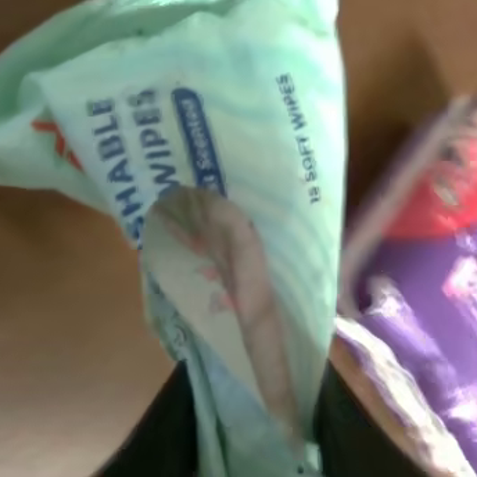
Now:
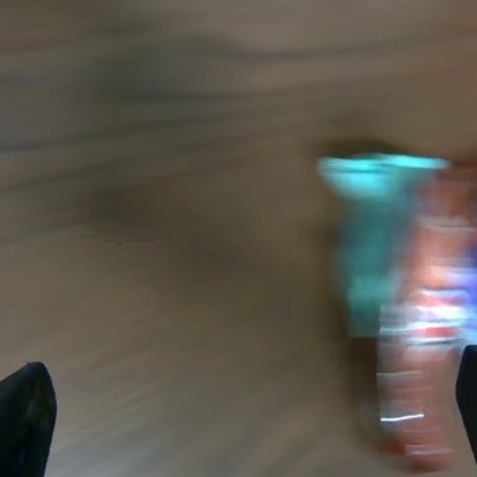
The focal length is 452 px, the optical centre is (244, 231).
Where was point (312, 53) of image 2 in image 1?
out of view
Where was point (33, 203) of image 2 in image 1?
out of view
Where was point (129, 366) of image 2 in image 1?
out of view
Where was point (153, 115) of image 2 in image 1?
out of view
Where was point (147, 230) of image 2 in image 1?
out of view
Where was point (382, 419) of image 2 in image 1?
out of view
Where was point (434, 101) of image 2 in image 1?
out of view
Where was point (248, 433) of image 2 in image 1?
out of view
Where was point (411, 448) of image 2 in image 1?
out of view
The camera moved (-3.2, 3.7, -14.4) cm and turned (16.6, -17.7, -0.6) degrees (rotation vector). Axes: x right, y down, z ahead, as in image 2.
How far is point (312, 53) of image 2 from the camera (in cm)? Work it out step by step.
Same point in image 1: out of view, so can't triangulate
Estimated depth ~ 33.0 cm
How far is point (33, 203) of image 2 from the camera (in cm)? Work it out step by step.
Same point in image 1: out of view, so can't triangulate
Estimated depth ~ 25.3 cm
